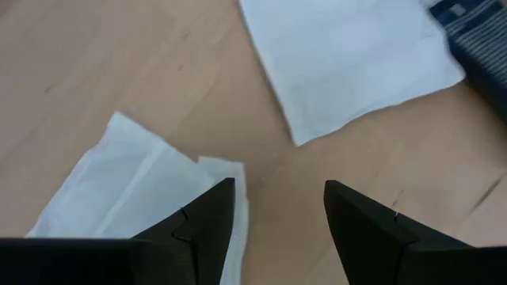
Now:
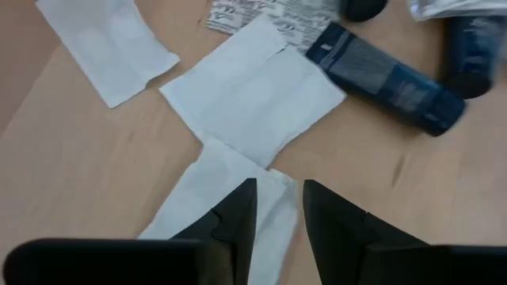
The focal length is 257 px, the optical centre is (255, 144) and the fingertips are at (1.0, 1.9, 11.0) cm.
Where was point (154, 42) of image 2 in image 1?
out of view
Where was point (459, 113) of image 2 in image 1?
out of view
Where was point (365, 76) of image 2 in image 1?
[500, 60]
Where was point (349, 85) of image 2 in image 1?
[474, 66]
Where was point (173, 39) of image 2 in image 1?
out of view
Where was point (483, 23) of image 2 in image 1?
out of view
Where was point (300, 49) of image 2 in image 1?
[422, 1]
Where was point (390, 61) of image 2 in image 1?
out of view
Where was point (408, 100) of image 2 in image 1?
out of view
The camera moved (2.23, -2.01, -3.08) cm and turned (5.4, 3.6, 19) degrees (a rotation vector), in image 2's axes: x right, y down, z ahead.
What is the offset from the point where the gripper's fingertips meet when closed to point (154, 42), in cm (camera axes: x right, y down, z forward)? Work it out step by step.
Same point in image 1: out of view, so can't triangulate
Depth by eye ≈ 16.7 cm
Right of the camera = (x - centre x) · depth / focal length = (154 - 255) · 16.7 / 257 = -6.6 cm
Down from the camera = (y - centre y) · depth / focal length = (42 - 144) · 16.7 / 257 = -6.6 cm
From the fingertips = (right, down, depth) - fingertips = (-6.6, -6.6, 16.7) - (1.0, 1.9, 11.0) = (-7.6, -8.5, 5.7) cm
Between the fingers? no
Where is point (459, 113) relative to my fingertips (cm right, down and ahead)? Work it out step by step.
Same point in image 1: out of view, so can't triangulate
Depth by eye ≈ 15.3 cm
Right of the camera ≈ 12.3 cm
Down from the camera ≈ -1.9 cm
From the fingertips = (right, down, depth) - fingertips = (12.3, -1.9, 15.3) - (1.0, 1.9, 11.0) = (11.3, -3.8, 4.3) cm
Between the fingers? no
